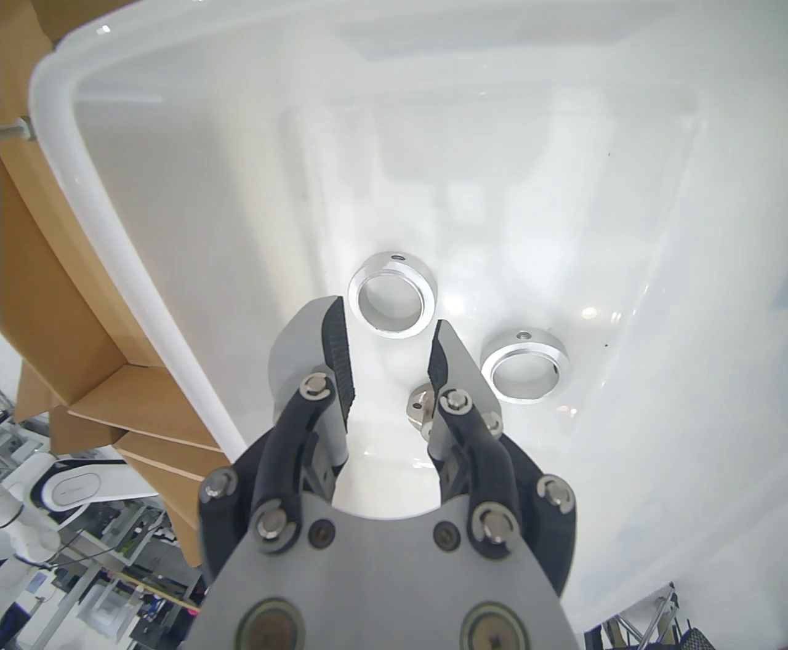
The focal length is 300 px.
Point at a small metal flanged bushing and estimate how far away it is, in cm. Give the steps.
Location: (392, 294)
Endpoints: (361, 266), (428, 322)
Size in pixels = √((428 − 361)² + (322 − 266)²) = 87 px
Real size ≈ 4.9 cm
Depth = focal length × real size ÷ size in pixels = 300 × 4.9 ÷ 87 = 16.9 cm
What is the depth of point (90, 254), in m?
0.22
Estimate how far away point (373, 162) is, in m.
0.14
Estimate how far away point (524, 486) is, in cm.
7.2
